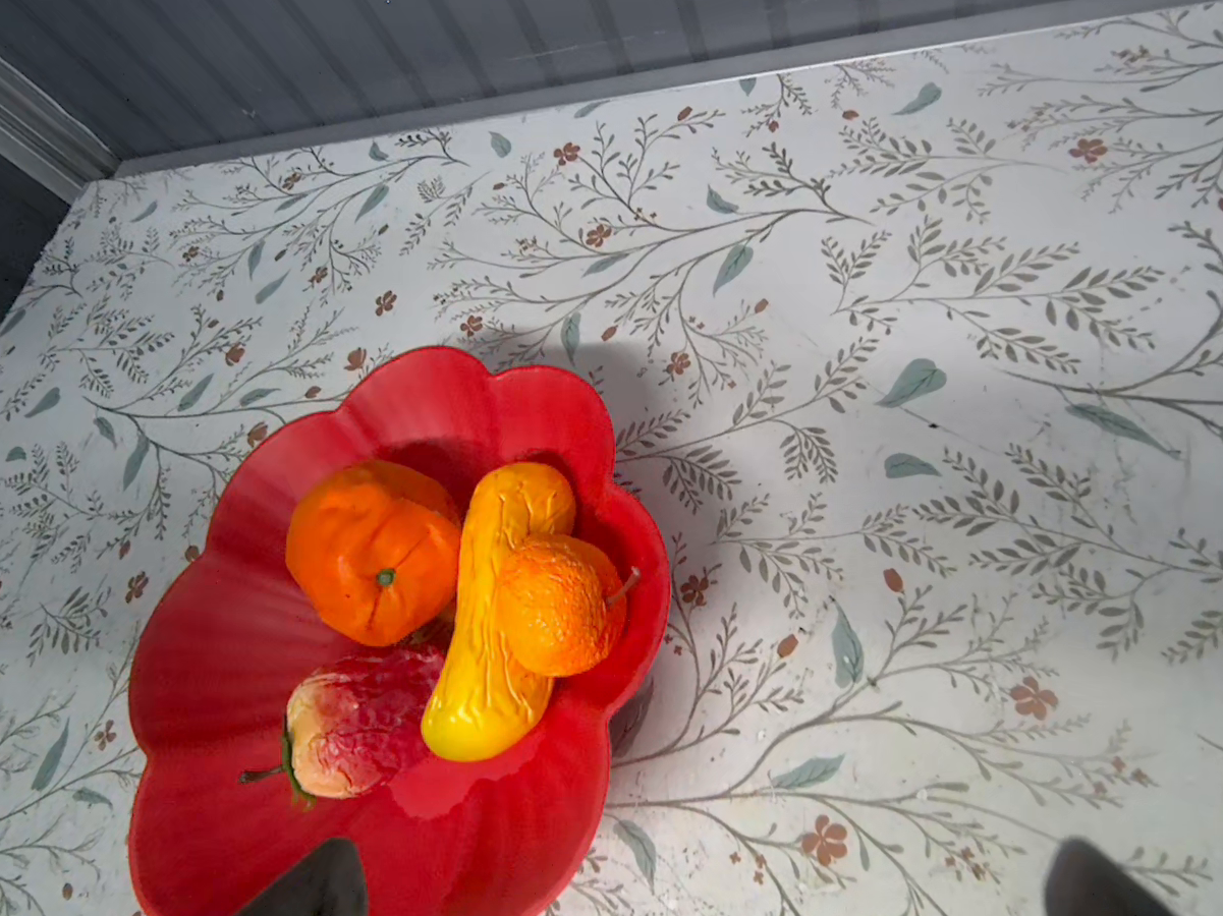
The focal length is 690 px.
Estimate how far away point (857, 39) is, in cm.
41.8
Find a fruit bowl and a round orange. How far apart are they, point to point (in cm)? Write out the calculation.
Fruit bowl: at (474, 837), depth ≈ 27.4 cm
Round orange: at (555, 594), depth ≈ 25.4 cm
Offset in the image plane ≈ 10.1 cm
Depth offset = 27.4 − 25.4 = 2.0 cm
Straight-line distance = √(offset in the image plane² + depth offset²) = √(10.1² + 2.0²) = 10.3 cm
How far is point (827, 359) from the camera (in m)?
0.33
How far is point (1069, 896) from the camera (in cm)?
9.4
